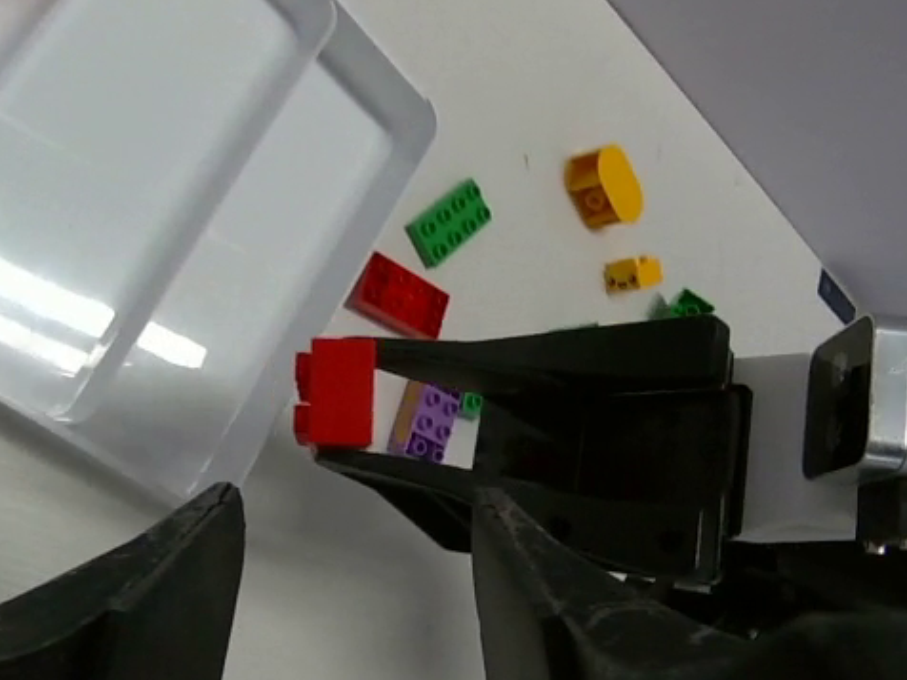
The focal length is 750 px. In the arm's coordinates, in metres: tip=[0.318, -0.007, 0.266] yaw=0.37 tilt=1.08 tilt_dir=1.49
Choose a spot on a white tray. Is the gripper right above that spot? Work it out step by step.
White tray: pixel (115, 248)
Going straight down, the gripper lands at: (29, 468)
Error right in the picture ≈ 0.035 m
Error up in the picture ≈ 0.107 m
Picture right, in the arm's axes = (cos(yaw), sin(yaw)) = (cos(0.37), sin(0.37)) = (0.932, 0.362)
Picture up, in the arm's axes = (-sin(yaw), cos(yaw)) = (-0.362, 0.932)
Move = error right * picture right + error up * picture up = 0.035 * (0.932, 0.362) + 0.107 * (-0.362, 0.932) = (-0.006, 0.112) m
Target = tip + move = (0.318, -0.007) + (-0.006, 0.112) = (0.312, 0.105) m
Distance to move = sqrt((-0.006)^2 + 0.112^2) = 0.112 m
Lined up (within 0.02 m)? 0.112 >= 0.02, so no
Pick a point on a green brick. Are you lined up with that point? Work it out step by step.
Green brick: pixel (458, 216)
Going straight down, the gripper lands at: (29, 468)
Error right in the picture ≈ 0.253 m
Error up in the picture ≈ 0.160 m
Picture right, in the arm's axes = (cos(yaw), sin(yaw)) = (cos(0.37), sin(0.37)) = (0.932, 0.362)
Picture up, in the arm's axes = (-sin(yaw), cos(yaw)) = (-0.362, 0.932)
Move = error right * picture right + error up * picture up = 0.253 * (0.932, 0.362) + 0.160 * (-0.362, 0.932) = (0.178, 0.241) m
Target = tip + move = (0.318, -0.007) + (0.178, 0.241) = (0.496, 0.234) m
Distance to move = sqrt(0.178^2 + 0.241^2) = 0.300 m
Lined up (within 0.02 m)? 0.300 >= 0.02, so no
